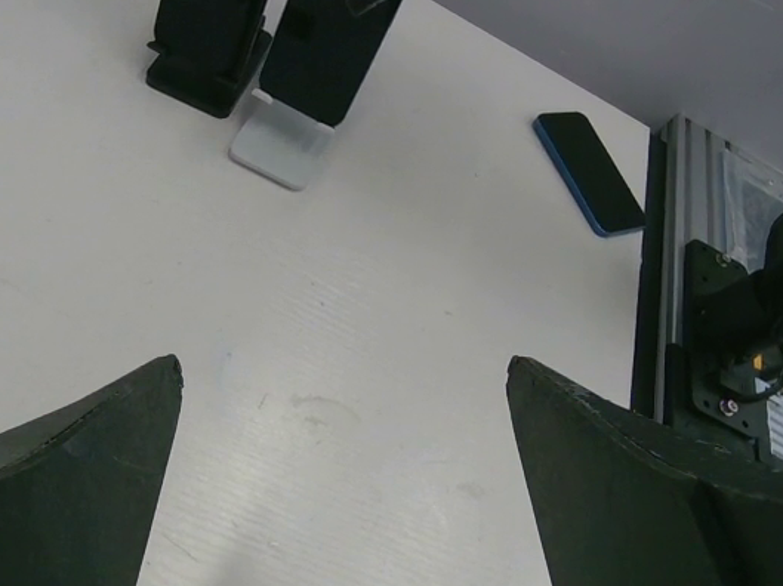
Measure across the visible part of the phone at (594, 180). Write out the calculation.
Physical size ≈ 14.9 cm
Opposite edges: (553, 112), (626, 233)
Size in pixels = √((626 − 553)² + (233 − 112)²) = 141 px
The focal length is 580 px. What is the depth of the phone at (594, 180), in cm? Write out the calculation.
Depth = focal length × physical size / size in pixels = 580 × 14.9 / 141 = 61.3 cm
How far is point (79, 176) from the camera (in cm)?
39.5
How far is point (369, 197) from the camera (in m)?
0.476
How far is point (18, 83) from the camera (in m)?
0.413
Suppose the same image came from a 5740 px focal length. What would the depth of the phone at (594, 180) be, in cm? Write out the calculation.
Depth = focal length × physical size / size in pixels = 5740 × 14.9 / 141 = 606.6 cm
